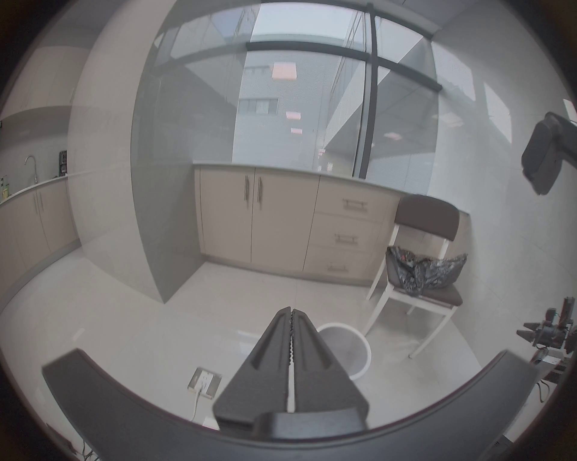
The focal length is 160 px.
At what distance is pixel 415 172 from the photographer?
1.184 m

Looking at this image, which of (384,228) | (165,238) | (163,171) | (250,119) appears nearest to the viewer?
(163,171)

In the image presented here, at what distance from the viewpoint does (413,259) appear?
66.7cm

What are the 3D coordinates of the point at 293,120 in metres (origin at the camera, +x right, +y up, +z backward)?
(0.047, 0.981, -1.194)

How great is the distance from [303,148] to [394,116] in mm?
904

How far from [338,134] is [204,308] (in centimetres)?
166.2

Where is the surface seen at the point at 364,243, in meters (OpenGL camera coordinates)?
(0.499, -0.081, -0.952)

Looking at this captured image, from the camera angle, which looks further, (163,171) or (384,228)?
(384,228)

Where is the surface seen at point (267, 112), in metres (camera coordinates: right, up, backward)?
(-0.188, 1.068, -1.184)

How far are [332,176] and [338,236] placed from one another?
1.222 feet

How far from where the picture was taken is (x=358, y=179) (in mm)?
813

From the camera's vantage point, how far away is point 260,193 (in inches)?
35.31

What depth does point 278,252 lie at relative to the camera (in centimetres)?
103.6

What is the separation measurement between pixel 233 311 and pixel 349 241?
83.0cm

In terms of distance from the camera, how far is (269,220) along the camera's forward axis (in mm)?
956

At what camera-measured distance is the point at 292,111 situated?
1.164m

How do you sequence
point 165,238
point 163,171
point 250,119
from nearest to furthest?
point 163,171 → point 165,238 → point 250,119

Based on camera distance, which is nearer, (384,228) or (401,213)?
(401,213)

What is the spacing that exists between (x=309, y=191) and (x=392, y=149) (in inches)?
38.80

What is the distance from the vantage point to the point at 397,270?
57.1 centimetres

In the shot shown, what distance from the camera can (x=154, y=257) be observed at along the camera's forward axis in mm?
641

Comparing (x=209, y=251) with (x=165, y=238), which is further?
(x=209, y=251)

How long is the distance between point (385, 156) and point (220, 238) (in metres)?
1.523
